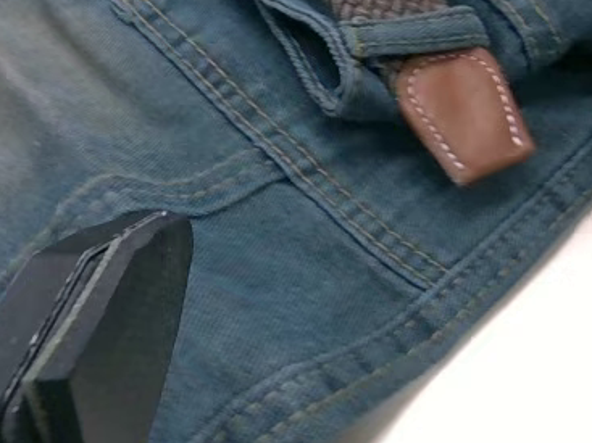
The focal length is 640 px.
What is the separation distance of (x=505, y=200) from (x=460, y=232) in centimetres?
1.7

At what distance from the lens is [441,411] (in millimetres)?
162

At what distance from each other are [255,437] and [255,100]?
97mm

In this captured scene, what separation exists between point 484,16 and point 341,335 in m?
0.105

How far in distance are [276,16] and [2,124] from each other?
0.083 m

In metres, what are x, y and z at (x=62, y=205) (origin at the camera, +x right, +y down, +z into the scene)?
(-0.060, -0.004, 0.173)

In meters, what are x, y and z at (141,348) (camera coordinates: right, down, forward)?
(-0.018, 0.015, 0.079)

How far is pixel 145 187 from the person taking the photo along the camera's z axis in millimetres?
178

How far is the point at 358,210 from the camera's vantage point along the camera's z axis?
0.591ft

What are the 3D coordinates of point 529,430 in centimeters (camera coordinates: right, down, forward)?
(6.1, 5.4, 16.0)

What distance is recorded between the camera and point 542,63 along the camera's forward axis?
18.4 cm

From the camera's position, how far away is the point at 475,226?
0.579 feet

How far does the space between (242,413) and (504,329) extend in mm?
73

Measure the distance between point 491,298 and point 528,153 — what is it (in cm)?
4.1

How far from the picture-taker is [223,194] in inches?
7.14

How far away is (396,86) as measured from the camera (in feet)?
0.568

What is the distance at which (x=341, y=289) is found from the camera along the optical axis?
0.562 feet

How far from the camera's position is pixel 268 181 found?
0.605 ft
